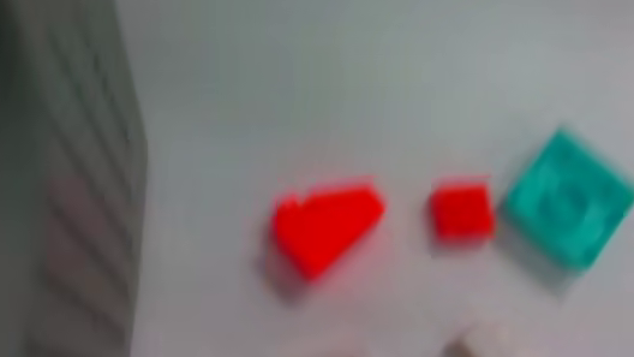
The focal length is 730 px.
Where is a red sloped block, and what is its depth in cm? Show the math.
Position in the image: (316, 228)
Opposite edges: (284, 253), (359, 185)
Span in pixels = √((359 - 284)² + (253 - 185)²) = 101 px
Physical span ≈ 3.1 cm
Distance = focal length × physical span / span in pixels = 730 × 3.1 / 101 = 22.4 cm
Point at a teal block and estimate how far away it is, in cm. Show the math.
Position in the image: (569, 201)
Opposite edges: (537, 245), (602, 161)
Span in pixels = √((602 - 537)² + (245 - 161)²) = 106 px
Physical span ≈ 3.5 cm
Distance = focal length × physical span / span in pixels = 730 × 3.5 / 106 = 24.1 cm
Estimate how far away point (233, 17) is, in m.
0.265
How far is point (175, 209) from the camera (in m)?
0.239
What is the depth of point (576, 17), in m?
0.271
